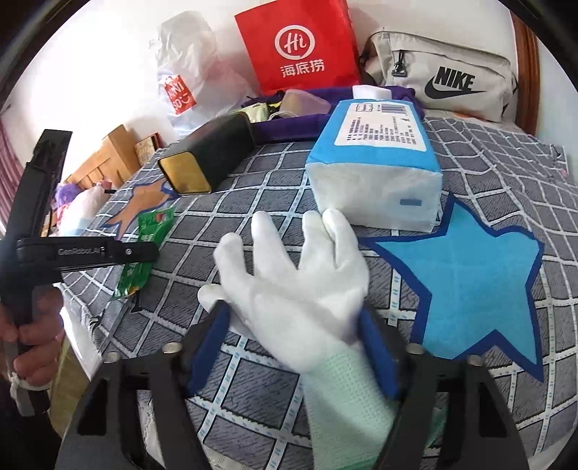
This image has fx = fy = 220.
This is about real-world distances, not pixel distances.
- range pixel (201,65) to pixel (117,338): 503 millimetres
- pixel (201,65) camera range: 326 millimetres
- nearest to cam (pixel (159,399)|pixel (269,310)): pixel (159,399)
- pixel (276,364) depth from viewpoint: 111 millimetres
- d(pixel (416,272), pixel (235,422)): 137 millimetres
